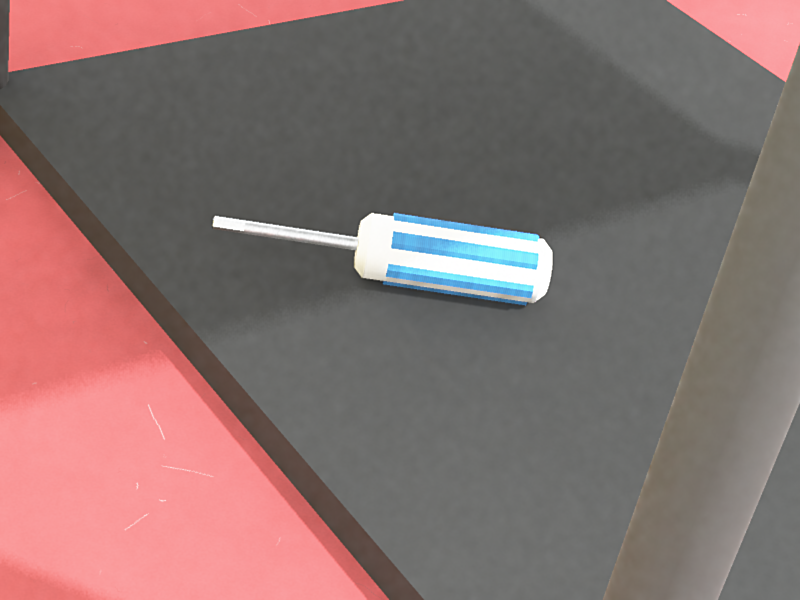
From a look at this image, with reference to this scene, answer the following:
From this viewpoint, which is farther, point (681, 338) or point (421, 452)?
point (681, 338)

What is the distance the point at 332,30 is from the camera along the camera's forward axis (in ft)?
2.133

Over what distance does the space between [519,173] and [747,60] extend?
6.18 inches

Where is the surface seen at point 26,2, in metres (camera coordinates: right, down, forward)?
(-0.151, -0.120, 0.653)

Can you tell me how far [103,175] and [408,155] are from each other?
0.365 feet

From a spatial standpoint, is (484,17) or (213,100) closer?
(213,100)

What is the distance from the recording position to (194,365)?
1.613 feet

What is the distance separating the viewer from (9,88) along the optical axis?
576 mm

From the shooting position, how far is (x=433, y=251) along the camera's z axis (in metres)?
0.507

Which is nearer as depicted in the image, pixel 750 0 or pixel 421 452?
pixel 421 452

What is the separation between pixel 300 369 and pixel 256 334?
0.020 meters

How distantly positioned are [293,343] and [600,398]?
0.095 meters

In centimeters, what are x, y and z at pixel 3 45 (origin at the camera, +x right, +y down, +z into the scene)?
(-13.9, -8.9, 56.5)

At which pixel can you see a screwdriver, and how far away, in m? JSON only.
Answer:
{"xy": [432, 255], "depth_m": 0.508}

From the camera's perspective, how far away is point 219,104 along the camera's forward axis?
1.939 ft

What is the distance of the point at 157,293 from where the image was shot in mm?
500

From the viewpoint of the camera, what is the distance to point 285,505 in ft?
1.483

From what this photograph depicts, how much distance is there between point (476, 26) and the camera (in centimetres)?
67.3
